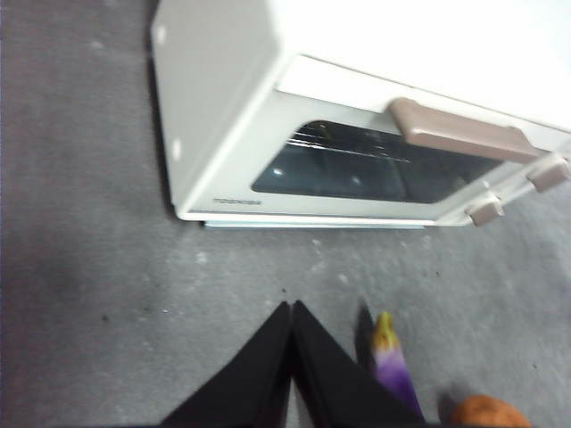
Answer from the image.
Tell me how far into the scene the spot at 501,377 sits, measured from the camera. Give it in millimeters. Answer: 451 mm
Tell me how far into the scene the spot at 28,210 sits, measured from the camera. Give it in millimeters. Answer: 285 mm
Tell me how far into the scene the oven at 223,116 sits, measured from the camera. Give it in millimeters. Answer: 237 mm
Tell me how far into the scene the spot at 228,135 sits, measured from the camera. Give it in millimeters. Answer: 236 mm
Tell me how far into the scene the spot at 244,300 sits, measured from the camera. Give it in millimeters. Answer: 337 mm
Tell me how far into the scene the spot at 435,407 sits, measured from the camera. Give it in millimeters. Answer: 385 mm
